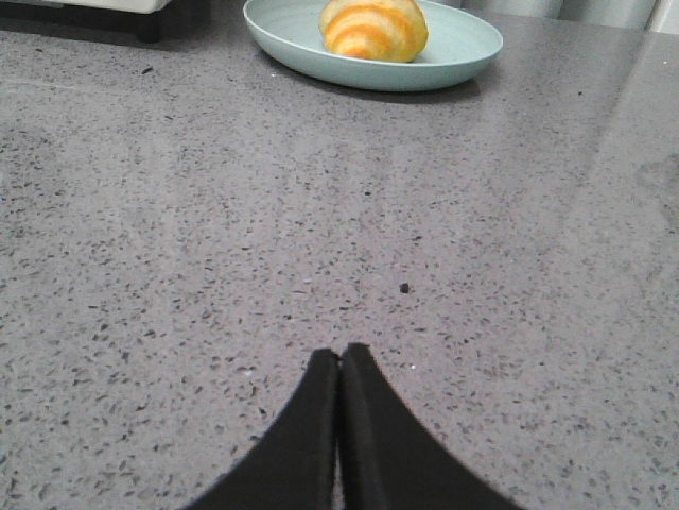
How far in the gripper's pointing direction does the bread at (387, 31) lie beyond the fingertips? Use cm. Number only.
29.9

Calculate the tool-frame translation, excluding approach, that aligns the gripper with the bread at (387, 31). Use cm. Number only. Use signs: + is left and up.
-3.5, 8.2

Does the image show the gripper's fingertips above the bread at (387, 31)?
no

